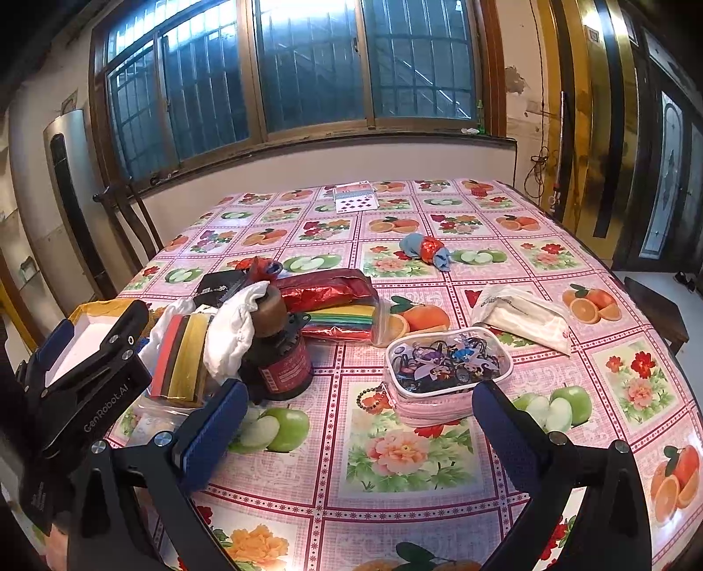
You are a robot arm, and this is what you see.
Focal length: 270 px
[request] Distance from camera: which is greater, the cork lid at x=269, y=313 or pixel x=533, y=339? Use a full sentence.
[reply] For the cork lid at x=269, y=313 versus pixel x=533, y=339, the deeper object is pixel x=533, y=339.
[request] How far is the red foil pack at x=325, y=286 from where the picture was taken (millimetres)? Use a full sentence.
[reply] From where the picture was taken, the red foil pack at x=325, y=286 is about 273 millimetres away.
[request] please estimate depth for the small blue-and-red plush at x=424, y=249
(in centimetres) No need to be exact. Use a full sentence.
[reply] From where the picture was taken, the small blue-and-red plush at x=424, y=249 is about 34 centimetres away.
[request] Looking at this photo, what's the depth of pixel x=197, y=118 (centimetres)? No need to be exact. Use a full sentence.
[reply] In this image, the depth of pixel x=197, y=118 is roughly 124 centimetres.
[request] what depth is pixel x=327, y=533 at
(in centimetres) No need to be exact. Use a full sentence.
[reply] The z-distance from the camera to pixel x=327, y=533 is 12 centimetres.
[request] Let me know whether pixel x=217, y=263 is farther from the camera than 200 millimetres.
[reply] Yes.
